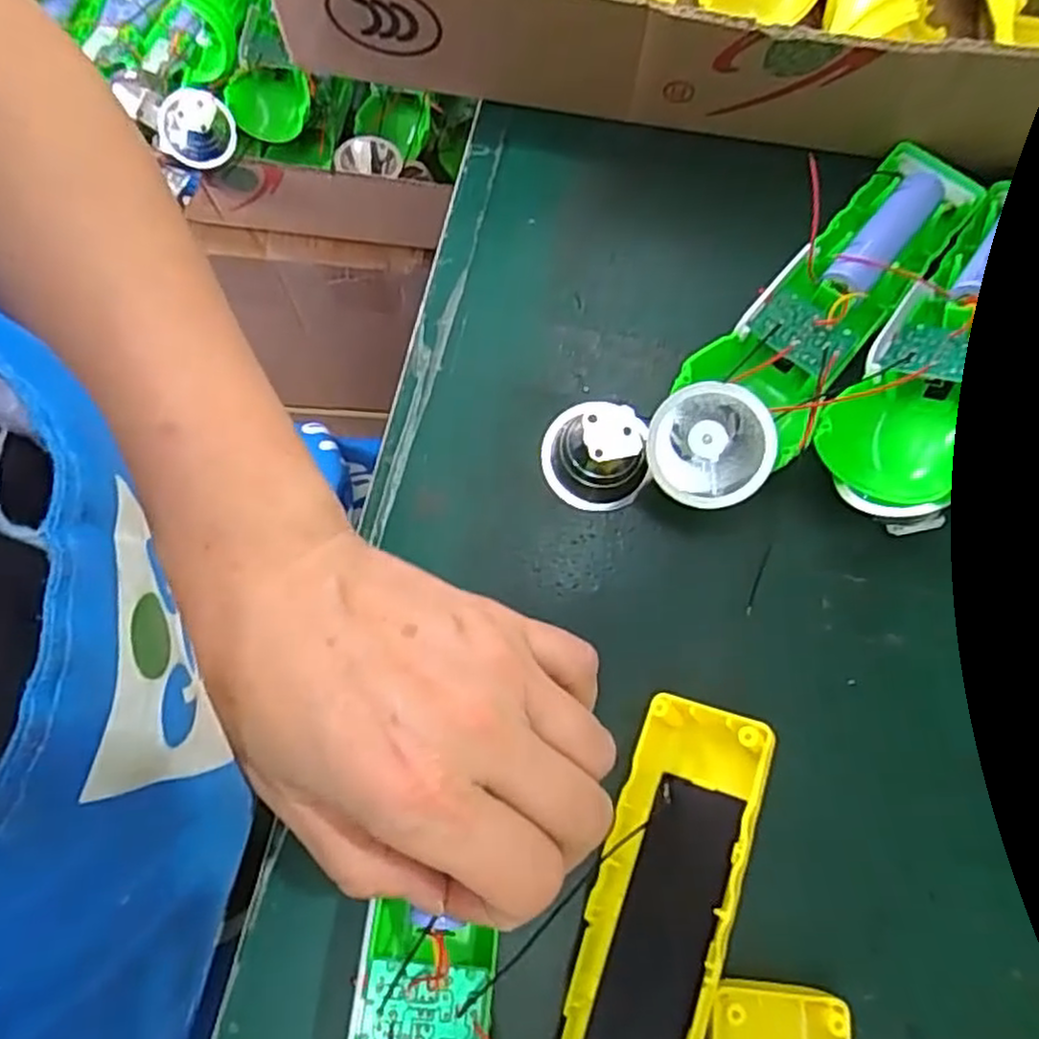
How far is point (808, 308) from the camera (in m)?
0.269
